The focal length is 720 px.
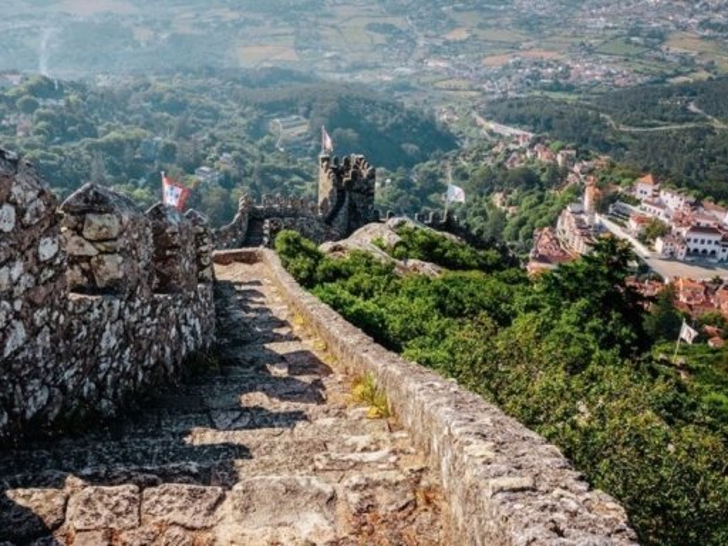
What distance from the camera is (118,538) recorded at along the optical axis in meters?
2.54

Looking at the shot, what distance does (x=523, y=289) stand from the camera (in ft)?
55.1

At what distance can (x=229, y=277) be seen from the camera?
1415 cm

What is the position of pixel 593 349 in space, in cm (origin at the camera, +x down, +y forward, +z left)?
(122, 1187, -364)

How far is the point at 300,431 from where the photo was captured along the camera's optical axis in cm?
440

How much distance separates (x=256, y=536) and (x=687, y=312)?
50.9 metres

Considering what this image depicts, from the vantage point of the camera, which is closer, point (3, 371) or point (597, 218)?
point (3, 371)

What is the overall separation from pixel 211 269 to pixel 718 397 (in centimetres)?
1293

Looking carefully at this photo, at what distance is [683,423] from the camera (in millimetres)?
8982

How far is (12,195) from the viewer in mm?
3394

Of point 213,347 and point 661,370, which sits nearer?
point 213,347

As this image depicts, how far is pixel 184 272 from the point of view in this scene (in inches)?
270

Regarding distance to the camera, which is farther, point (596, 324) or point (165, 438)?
point (596, 324)

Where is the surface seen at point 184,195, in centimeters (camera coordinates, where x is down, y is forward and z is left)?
(-185, 1682, 430)

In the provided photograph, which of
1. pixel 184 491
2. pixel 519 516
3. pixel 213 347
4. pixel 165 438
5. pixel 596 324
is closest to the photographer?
pixel 519 516

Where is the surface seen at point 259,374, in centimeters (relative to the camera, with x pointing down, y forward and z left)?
(95, 665, 98)

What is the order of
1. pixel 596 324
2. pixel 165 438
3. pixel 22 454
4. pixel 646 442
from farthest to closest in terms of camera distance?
pixel 596 324
pixel 646 442
pixel 165 438
pixel 22 454

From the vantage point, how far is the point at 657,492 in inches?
186

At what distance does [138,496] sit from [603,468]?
3.16 m

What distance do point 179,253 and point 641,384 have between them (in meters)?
5.46

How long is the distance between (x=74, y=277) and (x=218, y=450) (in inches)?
68.4

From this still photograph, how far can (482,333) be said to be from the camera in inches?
334

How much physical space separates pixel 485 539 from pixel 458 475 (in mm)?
439
